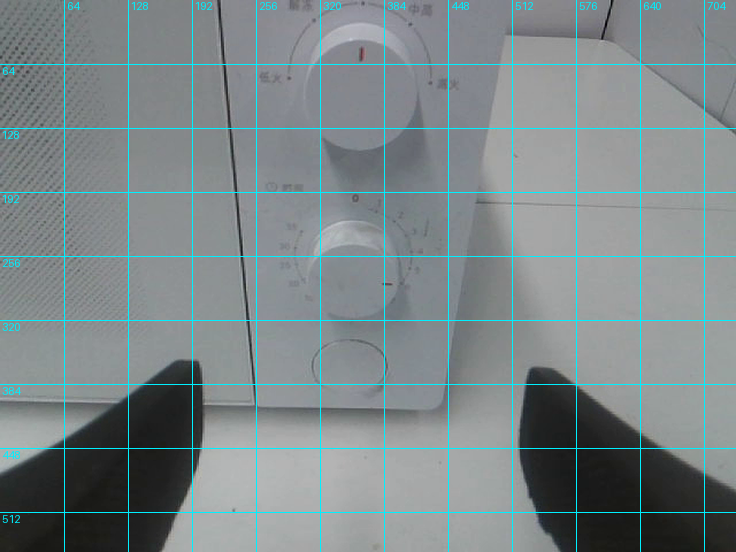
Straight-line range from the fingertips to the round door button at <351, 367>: 152 millimeters.
